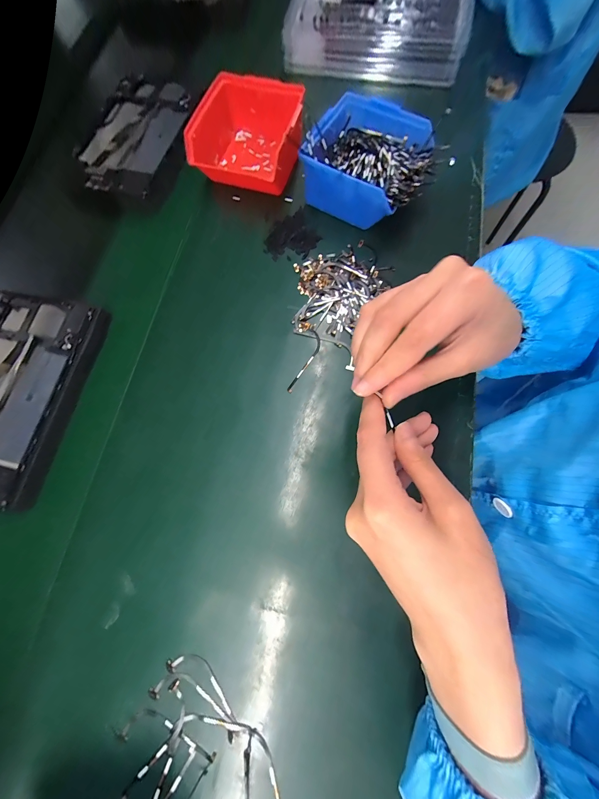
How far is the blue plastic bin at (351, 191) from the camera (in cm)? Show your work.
Edges: (392, 102), (328, 214)
Physical size ≈ 16.6 cm
Apparent size = sqrt((392 - 328)^2 + (214 - 102)^2) = 129 px
Focal length ≈ 280 px
Distance = focal length * physical size / apparent size = 280 * 16.6 / 129 = 36.0 cm
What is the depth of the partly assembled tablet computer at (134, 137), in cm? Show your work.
Edges: (166, 82), (106, 192)
Physical size ≈ 19.1 cm
Apparent size = sqrt((166 - 106)^2 + (192 - 82)^2) = 125 px
Distance = focal length * physical size / apparent size = 280 * 19.1 / 125 = 42.8 cm
